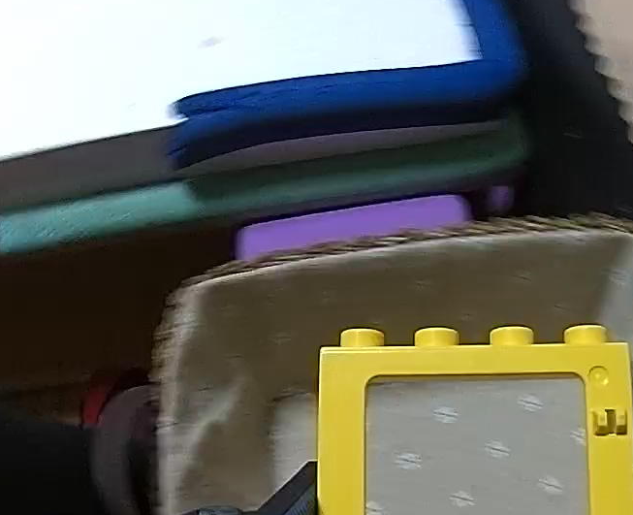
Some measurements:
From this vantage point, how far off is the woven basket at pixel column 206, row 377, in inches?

Measured from the camera, the woven basket at pixel column 206, row 377 is 12.6 in away.

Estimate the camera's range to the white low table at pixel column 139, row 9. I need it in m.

Along the camera's viewing axis, the white low table at pixel column 139, row 9 is 0.495 m out.

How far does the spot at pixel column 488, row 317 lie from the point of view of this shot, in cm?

Along the camera's viewing axis, the spot at pixel column 488, row 317 is 34.3 cm out.

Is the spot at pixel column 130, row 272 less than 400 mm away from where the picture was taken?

no

